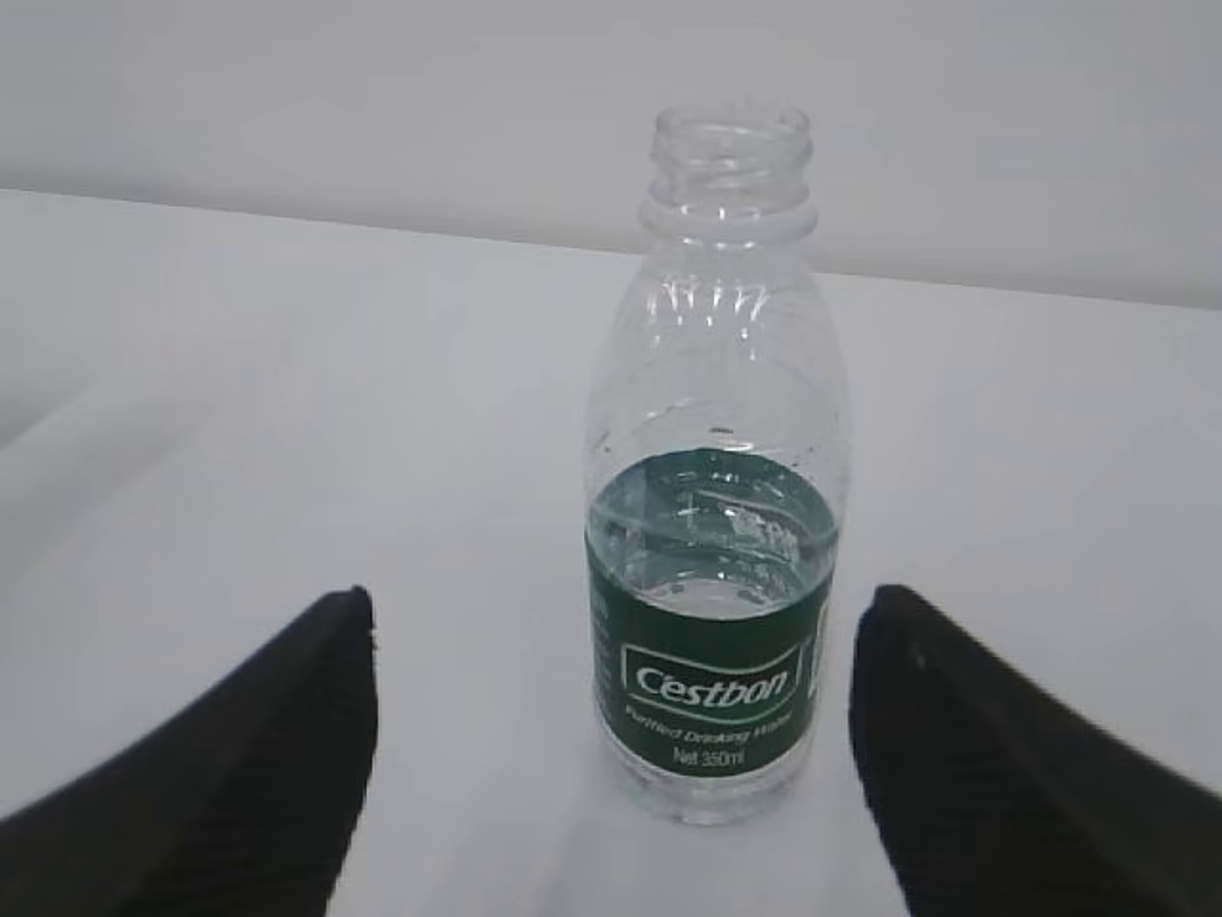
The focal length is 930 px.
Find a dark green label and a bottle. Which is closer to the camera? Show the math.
Dark green label: at (711, 698), depth ~ 21.2 cm
Bottle: at (684, 482), depth ~ 19.0 cm
Depths: 19.0 < 21.2
Answer: bottle
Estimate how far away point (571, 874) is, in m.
0.237
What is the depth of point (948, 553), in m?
0.327
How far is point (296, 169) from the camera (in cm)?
57.2
